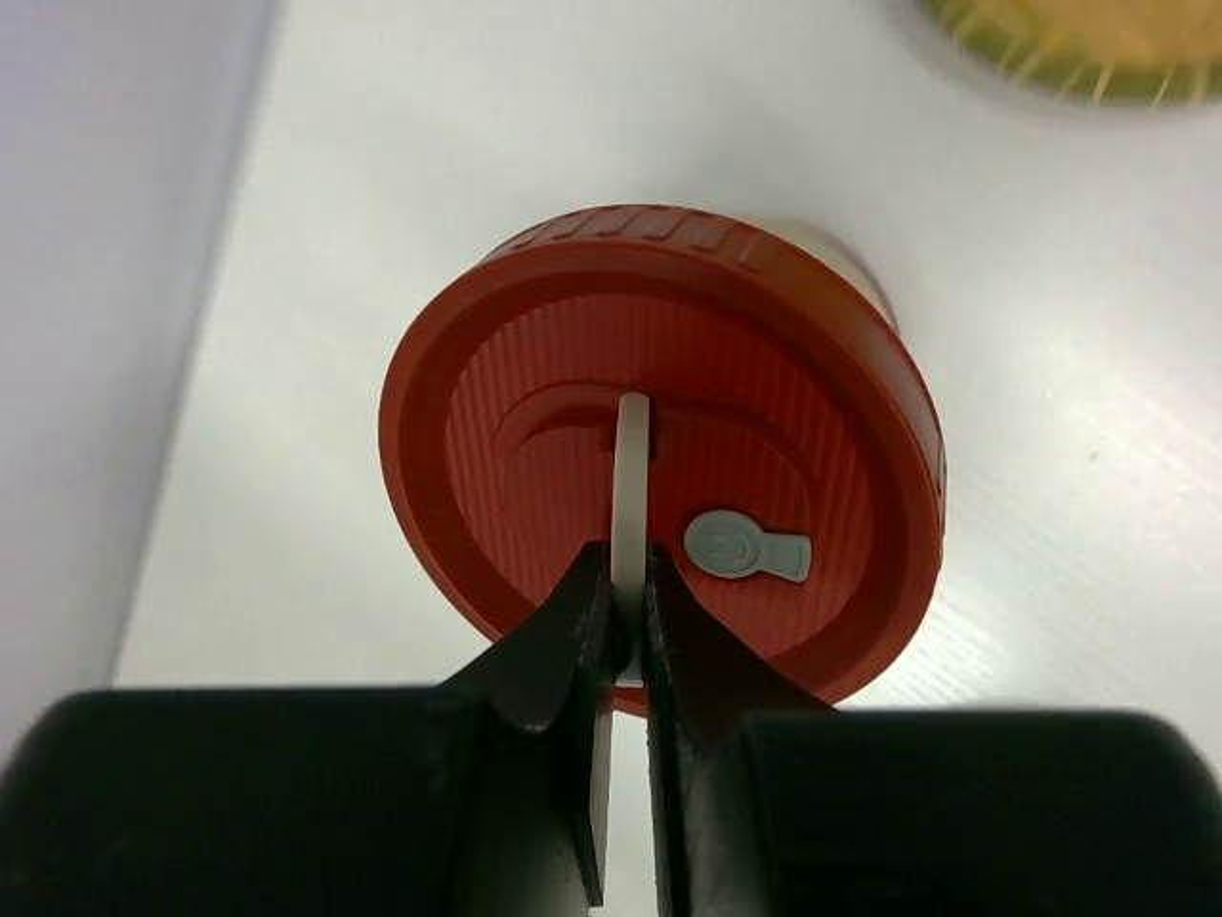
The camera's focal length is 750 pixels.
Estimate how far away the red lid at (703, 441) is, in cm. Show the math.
Real size ≈ 10.5 cm
Edge pixels: (384, 381), (946, 488)
Size in pixels = sqrt((946 - 384)^2 + (488 - 381)^2) = 572 px
Distance = focal length * real size / size in pixels = 750 * 10.5 / 572 = 13.8 cm
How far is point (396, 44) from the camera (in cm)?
30.8
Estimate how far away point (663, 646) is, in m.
0.09
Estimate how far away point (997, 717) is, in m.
0.03
